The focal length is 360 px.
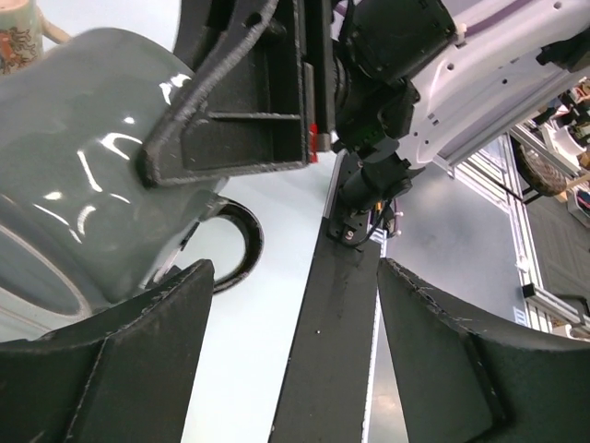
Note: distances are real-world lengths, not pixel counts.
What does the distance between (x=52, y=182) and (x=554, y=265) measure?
10.541ft

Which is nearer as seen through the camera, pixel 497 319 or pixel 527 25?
pixel 497 319

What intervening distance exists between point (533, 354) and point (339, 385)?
1.462 ft

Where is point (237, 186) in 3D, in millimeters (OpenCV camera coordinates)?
(-89, -55, 526)

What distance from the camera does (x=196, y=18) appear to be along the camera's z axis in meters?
0.168

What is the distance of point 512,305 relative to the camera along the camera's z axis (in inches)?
28.76

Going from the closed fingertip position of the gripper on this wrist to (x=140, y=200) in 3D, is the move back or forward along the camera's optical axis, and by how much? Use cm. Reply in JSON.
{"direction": "back", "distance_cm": 2.9}

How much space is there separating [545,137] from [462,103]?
1064mm

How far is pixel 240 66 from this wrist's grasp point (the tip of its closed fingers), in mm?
89

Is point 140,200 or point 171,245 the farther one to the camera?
point 171,245

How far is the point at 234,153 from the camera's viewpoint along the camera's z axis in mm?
152

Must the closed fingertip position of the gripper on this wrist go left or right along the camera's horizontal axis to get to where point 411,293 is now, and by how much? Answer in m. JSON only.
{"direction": "right", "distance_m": 0.036}

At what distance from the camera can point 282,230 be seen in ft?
1.744

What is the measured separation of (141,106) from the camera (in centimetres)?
12.7

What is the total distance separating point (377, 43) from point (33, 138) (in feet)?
0.646

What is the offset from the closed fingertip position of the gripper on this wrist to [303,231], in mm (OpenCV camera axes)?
(10, -7, 402)

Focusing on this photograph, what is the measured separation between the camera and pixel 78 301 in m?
0.117

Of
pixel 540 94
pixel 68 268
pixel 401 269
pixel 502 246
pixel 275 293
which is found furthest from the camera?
pixel 502 246

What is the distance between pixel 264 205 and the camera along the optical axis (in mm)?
536

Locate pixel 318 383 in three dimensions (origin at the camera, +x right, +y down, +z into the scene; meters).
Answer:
(0.025, 0.197, 0.445)

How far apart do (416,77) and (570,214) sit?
12.425 ft

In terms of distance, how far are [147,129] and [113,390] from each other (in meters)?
0.087

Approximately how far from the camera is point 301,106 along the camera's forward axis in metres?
0.171

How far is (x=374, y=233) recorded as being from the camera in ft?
2.054

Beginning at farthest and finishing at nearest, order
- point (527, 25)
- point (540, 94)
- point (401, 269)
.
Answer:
point (540, 94) → point (527, 25) → point (401, 269)

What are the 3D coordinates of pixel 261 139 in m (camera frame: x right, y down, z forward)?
(-0.017, -0.040, 0.169)

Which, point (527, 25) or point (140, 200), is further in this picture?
point (527, 25)
